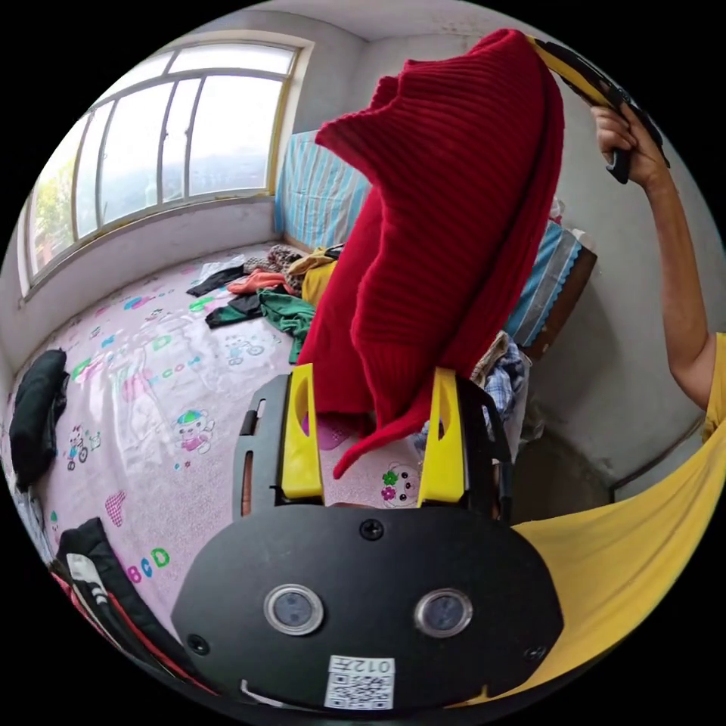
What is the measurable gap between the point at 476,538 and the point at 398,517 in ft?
0.08

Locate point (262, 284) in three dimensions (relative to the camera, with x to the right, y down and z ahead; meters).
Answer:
(-0.451, -0.371, 0.828)

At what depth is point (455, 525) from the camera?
0.151ft

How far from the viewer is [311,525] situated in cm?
4.7

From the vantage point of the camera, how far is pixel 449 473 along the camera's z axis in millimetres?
67

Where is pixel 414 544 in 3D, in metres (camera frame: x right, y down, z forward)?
(0.013, 0.045, 0.043)

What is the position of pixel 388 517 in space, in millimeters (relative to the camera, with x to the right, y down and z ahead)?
(6, 40, 50)

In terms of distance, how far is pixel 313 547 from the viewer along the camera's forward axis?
0.139ft

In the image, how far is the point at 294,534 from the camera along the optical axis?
0.146 ft

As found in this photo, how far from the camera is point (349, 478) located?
1.281 ft

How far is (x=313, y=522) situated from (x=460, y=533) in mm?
40

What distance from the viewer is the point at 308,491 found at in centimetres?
6.3

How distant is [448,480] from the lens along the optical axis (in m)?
0.07

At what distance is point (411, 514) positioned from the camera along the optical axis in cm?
5.0

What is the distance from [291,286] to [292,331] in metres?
0.22
